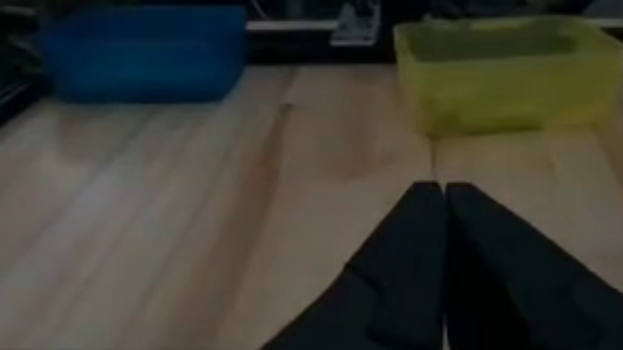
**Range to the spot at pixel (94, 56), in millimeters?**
It's roughly 682 mm from the lens.

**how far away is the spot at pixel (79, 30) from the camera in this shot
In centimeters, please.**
Close to 74.7 cm.

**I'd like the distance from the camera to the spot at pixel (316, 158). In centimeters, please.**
55.6 cm or so.

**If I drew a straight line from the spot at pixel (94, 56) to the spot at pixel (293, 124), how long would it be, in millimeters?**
roughly 215 mm

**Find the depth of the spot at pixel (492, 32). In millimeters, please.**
It's about 651 mm away.

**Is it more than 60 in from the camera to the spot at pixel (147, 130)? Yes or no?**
No.

